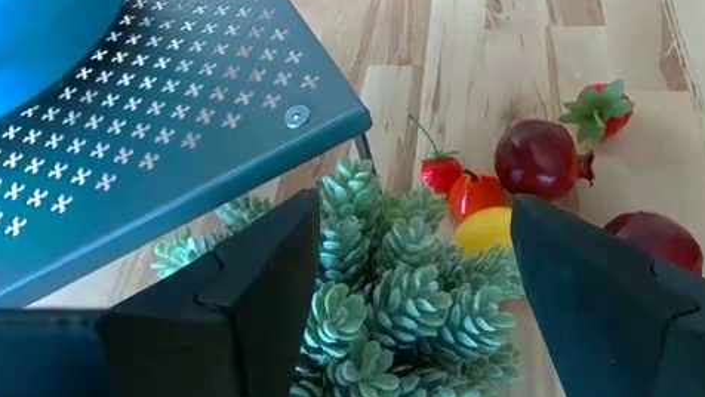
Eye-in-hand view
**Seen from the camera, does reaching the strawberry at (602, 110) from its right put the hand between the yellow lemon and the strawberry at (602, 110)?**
No

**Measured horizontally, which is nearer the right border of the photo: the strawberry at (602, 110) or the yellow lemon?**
The strawberry

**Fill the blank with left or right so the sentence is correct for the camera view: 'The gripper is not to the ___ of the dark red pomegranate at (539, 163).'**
Right

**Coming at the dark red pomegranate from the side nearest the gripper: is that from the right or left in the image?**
Left

